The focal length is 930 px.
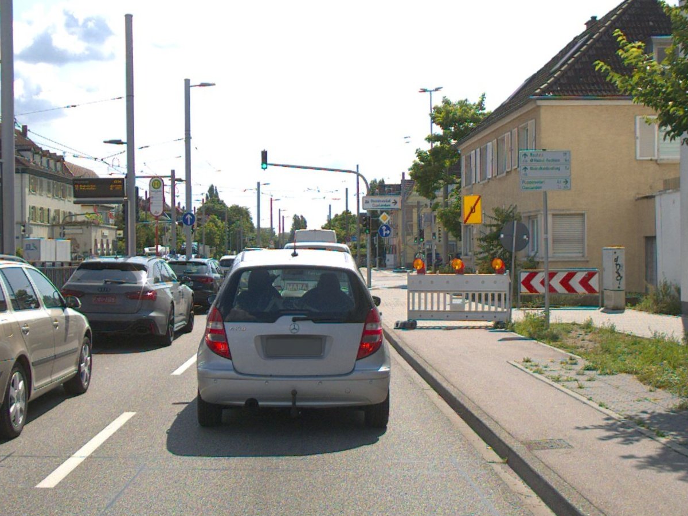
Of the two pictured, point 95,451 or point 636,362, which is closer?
point 95,451

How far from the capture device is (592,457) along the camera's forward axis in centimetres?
672

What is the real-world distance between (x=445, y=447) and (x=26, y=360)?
3.67m

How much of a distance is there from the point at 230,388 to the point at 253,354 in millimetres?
336

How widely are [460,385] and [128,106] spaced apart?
2212 cm

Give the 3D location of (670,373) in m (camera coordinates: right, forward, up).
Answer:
(3.51, 10.08, -1.18)

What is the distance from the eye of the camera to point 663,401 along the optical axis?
29.1 feet

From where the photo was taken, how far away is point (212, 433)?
8.08 meters

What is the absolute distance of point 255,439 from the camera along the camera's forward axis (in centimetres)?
782

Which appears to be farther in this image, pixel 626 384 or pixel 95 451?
pixel 626 384

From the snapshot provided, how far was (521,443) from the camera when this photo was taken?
7329mm

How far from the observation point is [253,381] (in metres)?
7.75

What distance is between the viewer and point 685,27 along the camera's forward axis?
9.53 meters

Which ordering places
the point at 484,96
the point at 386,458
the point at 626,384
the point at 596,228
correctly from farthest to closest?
the point at 484,96
the point at 596,228
the point at 626,384
the point at 386,458

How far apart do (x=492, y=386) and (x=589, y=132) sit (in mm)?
20668

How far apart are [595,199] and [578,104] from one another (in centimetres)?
289

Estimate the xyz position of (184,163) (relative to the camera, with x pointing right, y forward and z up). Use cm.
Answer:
(-709, 4087, 401)

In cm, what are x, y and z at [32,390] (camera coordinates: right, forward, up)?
(-274, 807, -112)

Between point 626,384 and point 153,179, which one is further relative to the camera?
point 153,179

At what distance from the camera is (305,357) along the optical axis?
7.84 meters

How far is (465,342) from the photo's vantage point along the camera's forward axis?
50.2 ft

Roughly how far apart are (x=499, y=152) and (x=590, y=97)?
629 centimetres

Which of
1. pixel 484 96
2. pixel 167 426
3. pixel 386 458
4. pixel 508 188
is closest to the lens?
pixel 386 458
